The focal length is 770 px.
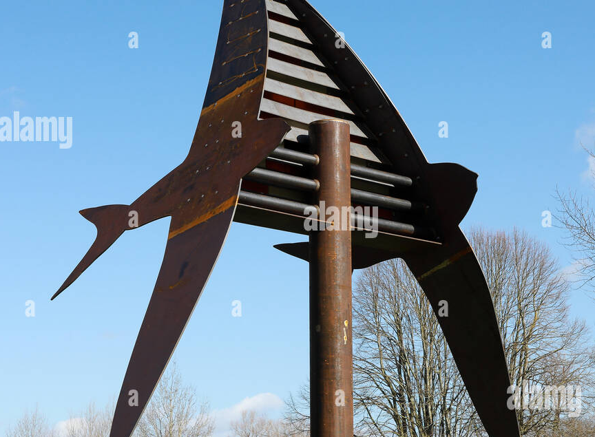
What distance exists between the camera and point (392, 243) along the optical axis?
7.89 meters

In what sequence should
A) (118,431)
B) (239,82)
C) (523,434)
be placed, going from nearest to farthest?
(118,431) < (239,82) < (523,434)

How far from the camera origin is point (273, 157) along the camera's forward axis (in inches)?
268

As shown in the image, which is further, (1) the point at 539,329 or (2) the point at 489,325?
(1) the point at 539,329

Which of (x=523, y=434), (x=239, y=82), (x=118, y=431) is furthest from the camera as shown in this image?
(x=523, y=434)

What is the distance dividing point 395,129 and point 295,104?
111 cm

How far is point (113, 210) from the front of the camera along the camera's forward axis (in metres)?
8.09

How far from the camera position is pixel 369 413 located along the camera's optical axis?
23.1m

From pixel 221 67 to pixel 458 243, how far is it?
2.95 metres

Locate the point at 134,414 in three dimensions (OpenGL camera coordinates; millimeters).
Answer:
(-1268, -1531, -6020)

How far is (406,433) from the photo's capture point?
22.9m

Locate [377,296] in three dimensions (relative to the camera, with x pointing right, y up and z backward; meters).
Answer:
(2.62, -2.56, -25.20)

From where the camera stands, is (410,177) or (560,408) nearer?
(410,177)

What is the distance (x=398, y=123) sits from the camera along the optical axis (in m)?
7.92

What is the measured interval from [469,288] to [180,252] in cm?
304

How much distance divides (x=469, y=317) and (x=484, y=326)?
0.63 feet

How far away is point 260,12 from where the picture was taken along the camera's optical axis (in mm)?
7523

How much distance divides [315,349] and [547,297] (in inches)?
732

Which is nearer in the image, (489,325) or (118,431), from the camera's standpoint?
(118,431)

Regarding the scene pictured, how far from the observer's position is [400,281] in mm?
24988

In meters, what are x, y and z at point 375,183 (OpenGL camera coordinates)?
(0.80, 0.36, -7.82)

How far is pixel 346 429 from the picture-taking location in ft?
20.7

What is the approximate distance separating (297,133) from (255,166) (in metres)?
1.01
